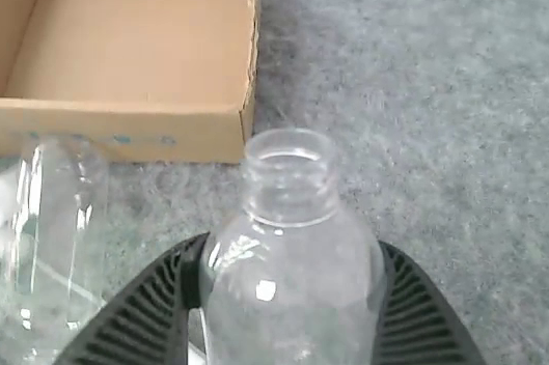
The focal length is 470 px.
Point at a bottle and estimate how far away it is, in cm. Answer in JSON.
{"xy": [294, 268], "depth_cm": 11.0}
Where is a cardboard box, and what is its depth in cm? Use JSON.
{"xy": [111, 35], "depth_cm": 30.5}
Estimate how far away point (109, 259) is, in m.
0.238
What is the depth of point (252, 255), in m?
0.112
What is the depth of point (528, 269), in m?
0.220
